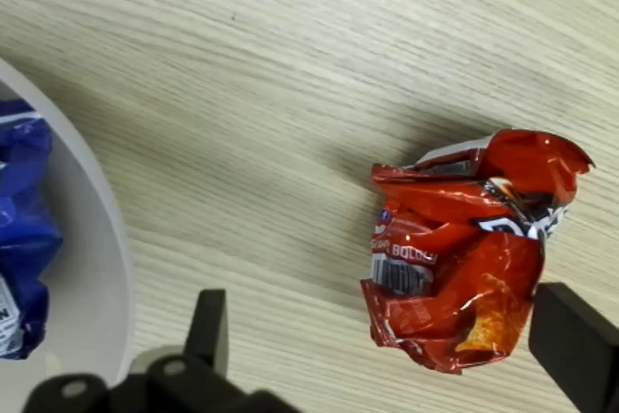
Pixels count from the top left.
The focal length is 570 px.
How wide does the crumpled red chip bag @ (463, 258) measure?
A. 4 centimetres B. 8 centimetres C. 1 centimetre D. 3 centimetres
=> B
Tell me the distance from the camera to the crumpled red chip bag @ (463, 258).
A. 25 centimetres B. 14 centimetres C. 45 centimetres
=> A
